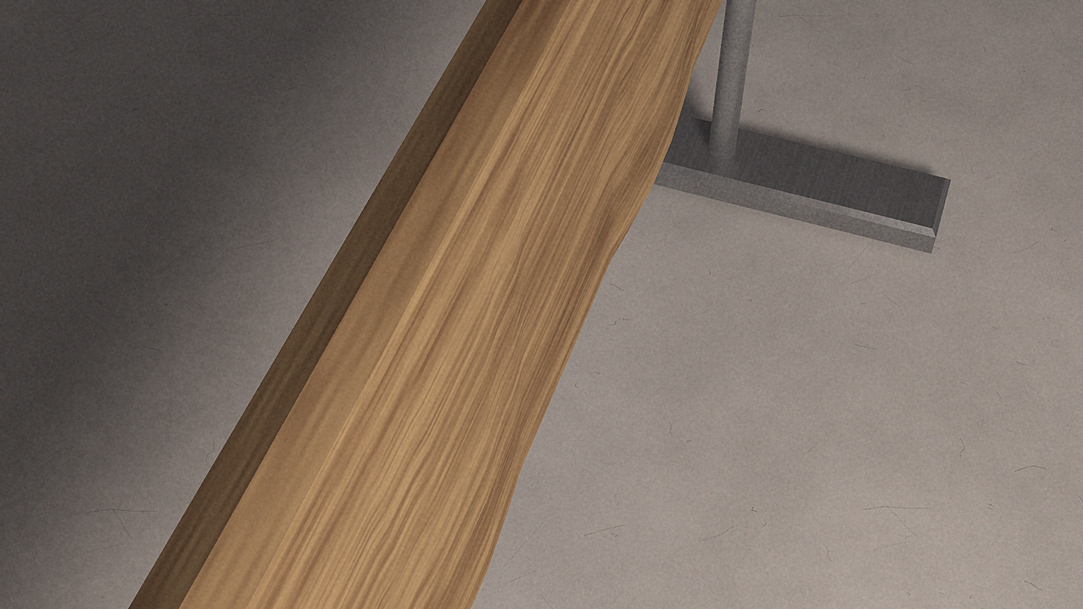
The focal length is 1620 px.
The depth of the surface at (766, 155) is 0.578 m.
The 3D distance between the surface at (662, 51) and the surface at (725, 495) comes to 0.182 m.
The camera is separated from the surface at (421, 496) by 0.261 m.
Measured from the camera, the surface at (201, 357) is 0.530 m away.
The picture puts the surface at (442, 319) at a depth of 0.250 m.
In this photo, of the surface at (725, 495) and the surface at (645, 192), the more distant one is the surface at (725, 495).
